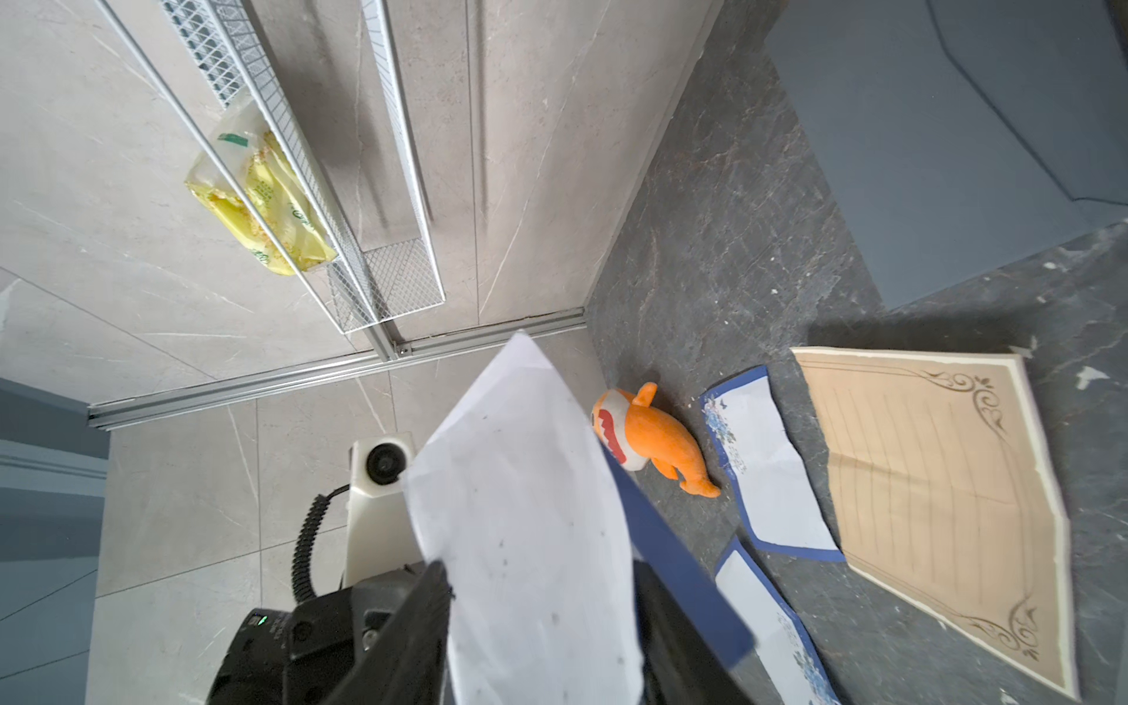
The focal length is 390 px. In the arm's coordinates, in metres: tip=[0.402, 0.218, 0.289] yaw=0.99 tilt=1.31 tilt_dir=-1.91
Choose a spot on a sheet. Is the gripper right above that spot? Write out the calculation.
Sheet: at (781, 515)
Spot straight below the gripper: right of the image
Error right in the image: about -0.098 m
Error up in the image: about -0.269 m
Image right, in the arm's axes = (cos(yaw), sin(yaw)) = (cos(0.99), sin(0.99)) = (0.549, 0.836)
Image up, in the arm's axes = (-sin(yaw), cos(yaw)) = (-0.836, 0.549)
Move = error right * image right + error up * image up = -0.098 * (0.549, 0.836) + (-0.269) * (-0.836, 0.549) = (0.171, -0.230) m
Goal = tip + move = (0.402, 0.218) + (0.171, -0.230) = (0.573, -0.012) m
Distance to move = sqrt(0.171^2 + (-0.230)^2) = 0.287 m
Lined up (within 0.02 m)? 0.287 >= 0.02, so no
